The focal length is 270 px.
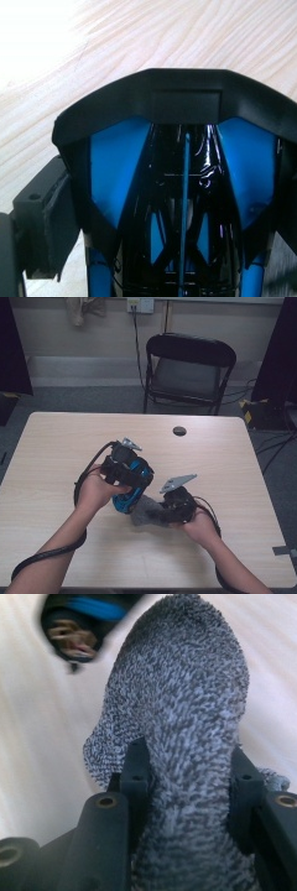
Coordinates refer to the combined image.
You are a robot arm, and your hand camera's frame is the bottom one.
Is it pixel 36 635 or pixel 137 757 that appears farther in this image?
pixel 36 635

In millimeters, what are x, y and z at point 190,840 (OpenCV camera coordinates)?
(11, 26, 70)

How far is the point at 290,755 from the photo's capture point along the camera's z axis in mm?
139

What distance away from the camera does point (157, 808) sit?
7.7 cm

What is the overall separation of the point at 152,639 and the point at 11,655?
0.17 m

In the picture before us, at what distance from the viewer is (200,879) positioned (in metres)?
0.07

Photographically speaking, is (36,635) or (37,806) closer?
(37,806)

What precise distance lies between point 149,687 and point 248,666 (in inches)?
4.19

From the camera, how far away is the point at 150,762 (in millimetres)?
83

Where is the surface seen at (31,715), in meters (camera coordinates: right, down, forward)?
(-0.080, -0.018, 0.188)

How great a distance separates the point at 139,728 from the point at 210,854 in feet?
0.15

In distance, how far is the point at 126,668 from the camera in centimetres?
9.9

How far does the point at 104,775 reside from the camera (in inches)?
4.49

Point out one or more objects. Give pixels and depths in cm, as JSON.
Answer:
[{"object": "grey sock", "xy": [180, 694], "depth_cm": 8.2}]

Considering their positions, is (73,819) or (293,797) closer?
(293,797)

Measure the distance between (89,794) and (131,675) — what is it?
3.21 inches

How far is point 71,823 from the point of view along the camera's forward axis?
0.15 meters

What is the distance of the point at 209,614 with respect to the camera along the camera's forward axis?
0.304 ft
